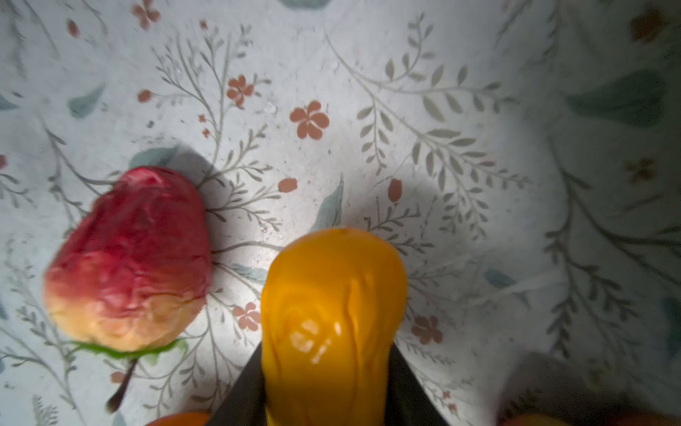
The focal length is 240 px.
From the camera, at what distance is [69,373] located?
0.474ft

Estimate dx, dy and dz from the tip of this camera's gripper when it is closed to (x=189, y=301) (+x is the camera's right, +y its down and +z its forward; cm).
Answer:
(-5.5, -1.5, 0.2)

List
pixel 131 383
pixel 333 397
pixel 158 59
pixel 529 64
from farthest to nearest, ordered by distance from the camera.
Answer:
pixel 131 383 → pixel 158 59 → pixel 529 64 → pixel 333 397

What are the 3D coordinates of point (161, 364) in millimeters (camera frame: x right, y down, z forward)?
(-94, 82, 134)

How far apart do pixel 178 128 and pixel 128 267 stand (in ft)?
0.220

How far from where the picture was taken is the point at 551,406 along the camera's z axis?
10.6 centimetres

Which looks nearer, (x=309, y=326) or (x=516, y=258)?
(x=309, y=326)

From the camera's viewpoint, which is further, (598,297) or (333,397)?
(598,297)

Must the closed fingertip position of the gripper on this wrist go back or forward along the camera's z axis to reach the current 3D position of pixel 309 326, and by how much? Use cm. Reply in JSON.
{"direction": "back", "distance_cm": 2.9}

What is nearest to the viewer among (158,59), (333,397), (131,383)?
(333,397)

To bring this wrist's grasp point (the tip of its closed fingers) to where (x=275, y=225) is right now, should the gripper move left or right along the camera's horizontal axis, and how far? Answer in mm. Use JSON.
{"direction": "left", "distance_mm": 25}

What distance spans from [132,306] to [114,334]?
0.011 m

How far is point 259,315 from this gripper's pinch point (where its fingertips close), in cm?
4.4

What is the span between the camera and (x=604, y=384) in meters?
0.102

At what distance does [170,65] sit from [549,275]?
19.3cm

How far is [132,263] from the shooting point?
3.17 inches

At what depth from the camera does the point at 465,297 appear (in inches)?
4.20

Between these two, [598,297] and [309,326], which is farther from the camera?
[598,297]

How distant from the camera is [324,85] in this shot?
0.106 metres

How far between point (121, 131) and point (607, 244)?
0.226 metres

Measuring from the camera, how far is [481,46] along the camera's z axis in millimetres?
95

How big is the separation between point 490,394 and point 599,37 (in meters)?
0.144

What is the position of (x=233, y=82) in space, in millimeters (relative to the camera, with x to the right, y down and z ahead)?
(-44, -55, 111)

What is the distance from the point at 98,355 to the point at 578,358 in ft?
0.809

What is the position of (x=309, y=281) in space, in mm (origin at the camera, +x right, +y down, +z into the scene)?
(-6, 20, 69)

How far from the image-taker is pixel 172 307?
0.296 ft

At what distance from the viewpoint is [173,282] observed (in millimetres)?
90
